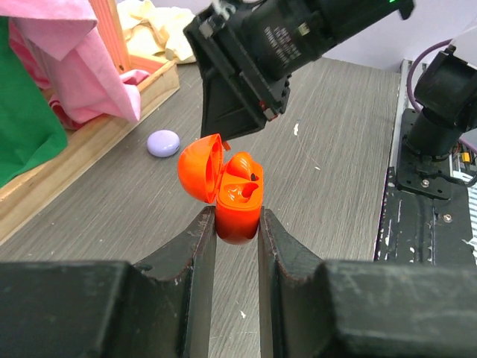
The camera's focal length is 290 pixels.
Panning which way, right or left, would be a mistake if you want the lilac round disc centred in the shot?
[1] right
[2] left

1

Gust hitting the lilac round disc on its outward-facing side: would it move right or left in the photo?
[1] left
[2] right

2

